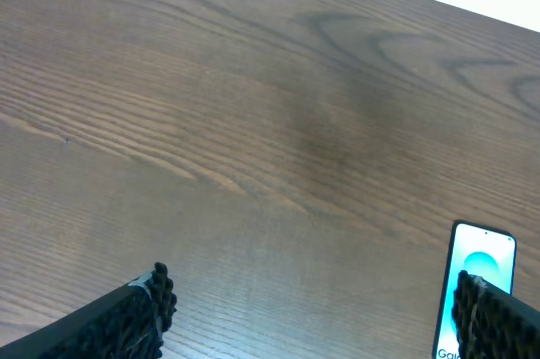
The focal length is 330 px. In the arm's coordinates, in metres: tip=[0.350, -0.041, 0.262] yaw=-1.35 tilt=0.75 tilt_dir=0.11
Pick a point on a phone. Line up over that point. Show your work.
Phone: pixel (481, 254)
Where the gripper would land: (288, 280)
Gap right in the picture ≈ 0.218 m
Gap up in the picture ≈ 0.030 m
Picture right, in the arm's axes = (cos(yaw), sin(yaw)) = (cos(-1.35), sin(-1.35)) = (0.219, -0.976)
Picture up, in the arm's axes = (-sin(yaw), cos(yaw)) = (0.976, 0.219)
Move = gap right · picture right + gap up · picture up = 0.218 · (0.219, -0.976) + 0.030 · (0.976, 0.219) = (0.077, -0.206) m
Goal = tip + move = (0.350, -0.041) + (0.077, -0.206) = (0.427, -0.247) m
Distance to move = √(0.077² + (-0.206)²) = 0.220 m
Lined up before the move (within 0.02 m)? 0.220 ≥ 0.02, so no
